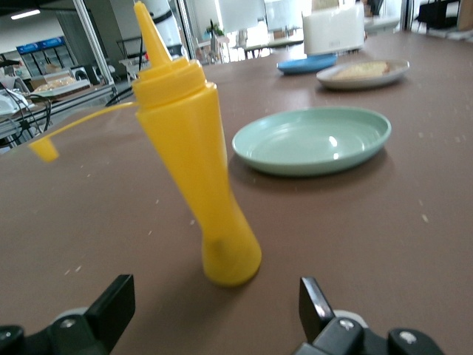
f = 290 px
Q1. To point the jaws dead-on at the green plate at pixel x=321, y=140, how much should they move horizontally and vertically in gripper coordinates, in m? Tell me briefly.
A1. The gripper should go 0.127 meters right and 0.085 meters up.

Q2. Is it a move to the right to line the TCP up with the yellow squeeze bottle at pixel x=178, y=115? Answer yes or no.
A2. no

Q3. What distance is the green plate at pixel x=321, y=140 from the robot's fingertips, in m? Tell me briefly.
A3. Estimated at 0.286 meters.

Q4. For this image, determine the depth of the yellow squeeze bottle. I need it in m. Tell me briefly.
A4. The camera is 0.143 meters from the yellow squeeze bottle.

